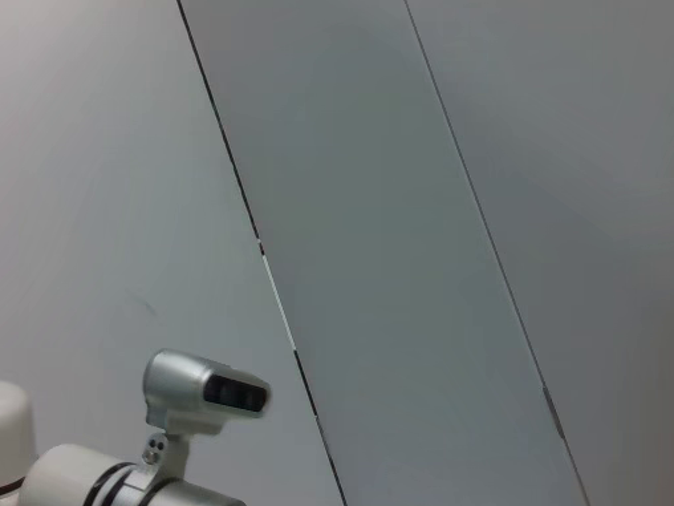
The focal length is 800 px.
In this image, the depth of the spot at pixel (495, 9) is roughly 68.9 cm.
In this image, the depth of the spot at pixel (427, 49) is roughly 76.4 cm.
In this image, the depth of the spot at pixel (504, 409) is roughly 77.6 cm.
In this image, the depth of the spot at pixel (133, 279) is roughly 97.8 cm.
In this image, the depth of the spot at pixel (228, 230) is roughly 105.9 cm.
In this image, the depth of the spot at pixel (102, 223) is roughly 97.4 cm.
The depth of the spot at pixel (502, 473) is 79.9 cm.
